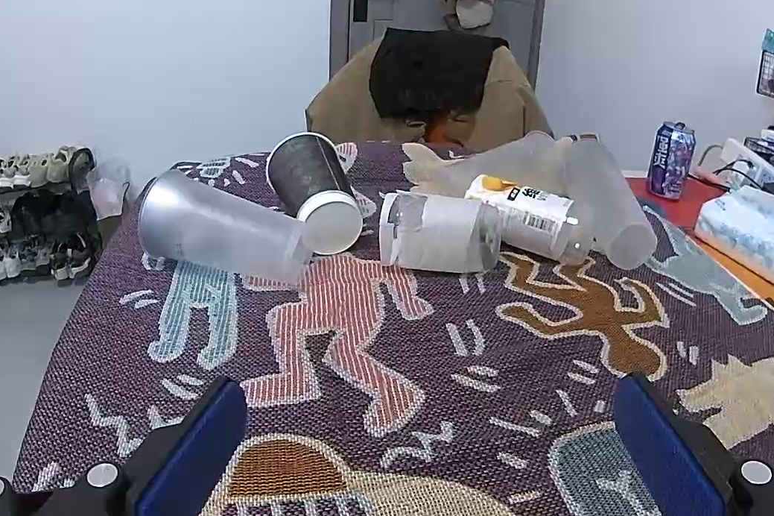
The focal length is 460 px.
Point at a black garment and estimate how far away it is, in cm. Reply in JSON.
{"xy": [432, 85], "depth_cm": 105.2}
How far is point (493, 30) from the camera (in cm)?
176.5
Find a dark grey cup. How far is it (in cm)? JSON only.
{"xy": [311, 190], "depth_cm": 42.3}
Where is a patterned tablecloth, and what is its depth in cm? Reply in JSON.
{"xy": [398, 367], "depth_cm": 31.8}
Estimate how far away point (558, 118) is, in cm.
180.6
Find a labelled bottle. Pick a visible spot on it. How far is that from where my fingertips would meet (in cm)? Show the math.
Where the fingertips would meet: at (428, 369), depth: about 13.1 cm
Labelled bottle: at (530, 216), depth: about 43.4 cm
Ahead = object depth - fingertip depth = 43.4 - 13.1 = 30.3 cm
Right of the fingertips: about 9.7 cm
Down from the fingertips: about -6.7 cm
Straight-line distance = sqrt(ahead^2 + right^2 + down^2) = sqrt(30.3^2 + 9.7^2 + (-6.7)^2) = 32.5 cm
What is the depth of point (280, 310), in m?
0.362
